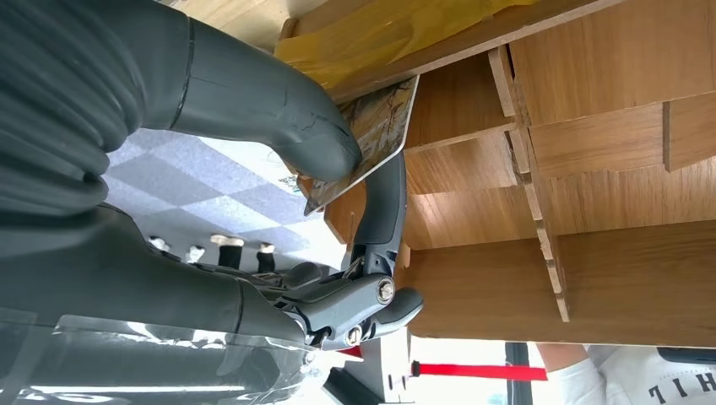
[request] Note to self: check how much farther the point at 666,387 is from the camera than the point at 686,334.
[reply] 0.491 meters, approximately.
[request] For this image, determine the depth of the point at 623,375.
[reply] About 0.705 meters.
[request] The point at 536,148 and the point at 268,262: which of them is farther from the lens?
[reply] Farther: the point at 268,262
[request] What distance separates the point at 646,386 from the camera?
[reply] 0.677 meters.
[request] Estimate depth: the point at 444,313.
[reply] About 0.242 meters from the camera.
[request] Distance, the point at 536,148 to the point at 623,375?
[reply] About 0.777 meters, straight-line.
